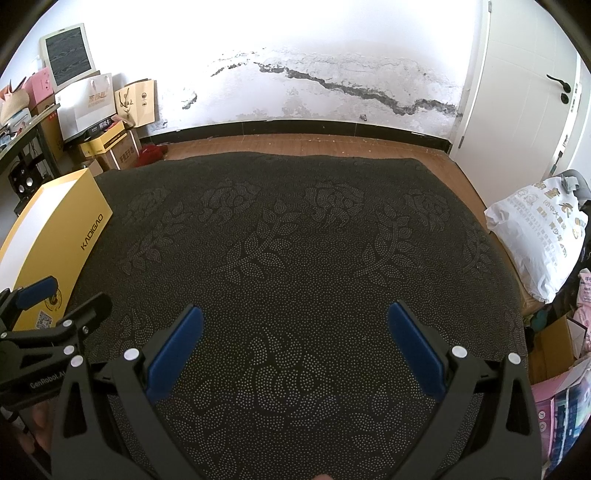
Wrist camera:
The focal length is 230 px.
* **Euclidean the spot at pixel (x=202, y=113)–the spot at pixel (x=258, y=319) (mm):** 1599
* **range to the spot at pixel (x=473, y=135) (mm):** 1057
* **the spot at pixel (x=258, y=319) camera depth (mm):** 217
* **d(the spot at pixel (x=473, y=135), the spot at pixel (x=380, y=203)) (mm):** 1452
